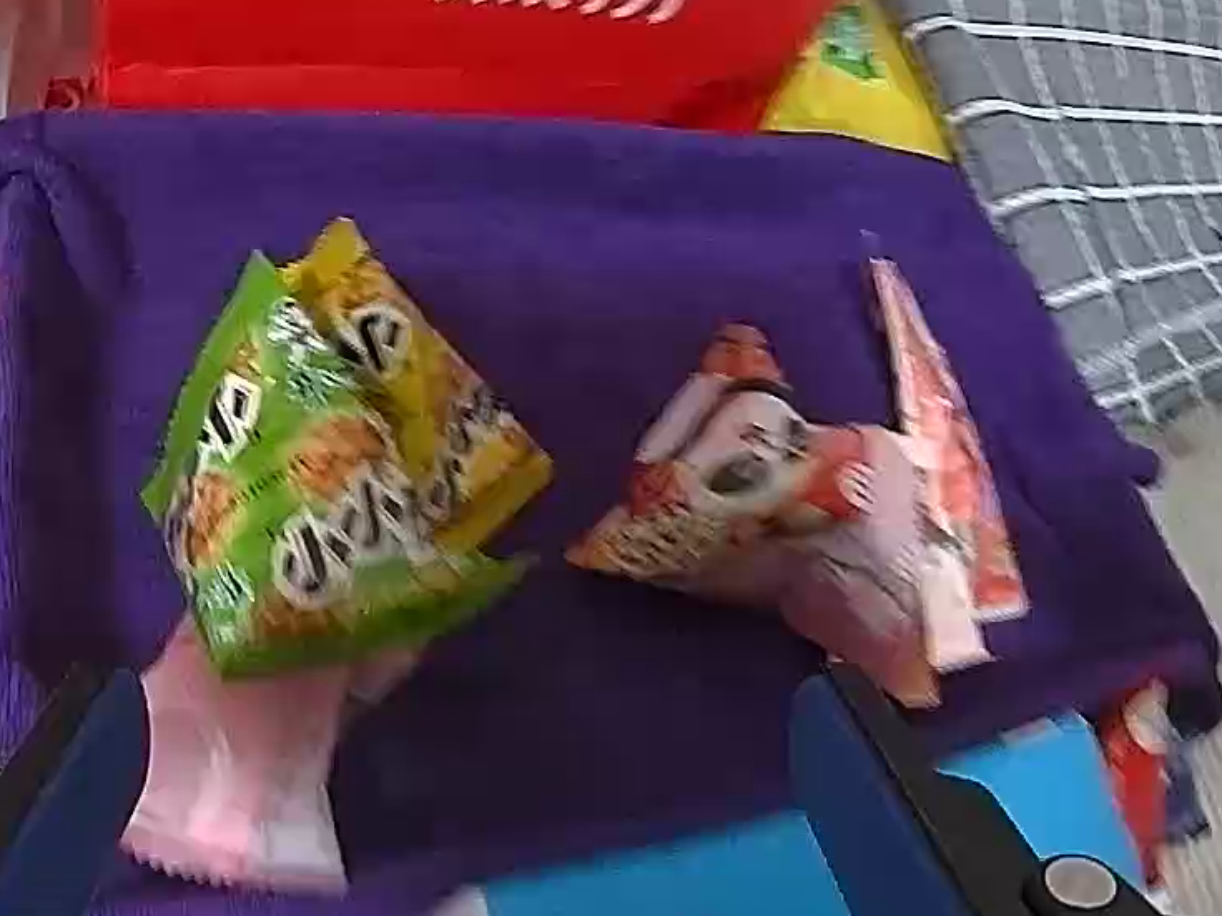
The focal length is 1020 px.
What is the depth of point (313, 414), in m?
0.188
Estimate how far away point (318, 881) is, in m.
0.170
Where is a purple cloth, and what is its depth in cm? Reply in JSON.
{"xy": [584, 261], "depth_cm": 31.1}
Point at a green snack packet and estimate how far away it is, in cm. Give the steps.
Pixel: (298, 539)
Opposite edges: (185, 583), (383, 419)
Span in the image = sqrt((383 - 185)**2 + (583 - 419)**2) = 257 px
True span ~ 4.8 cm
Distance from the camera = focal length * true span / span in the image = 1020 * 4.8 / 257 = 19.1 cm
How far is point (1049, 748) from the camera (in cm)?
19.4
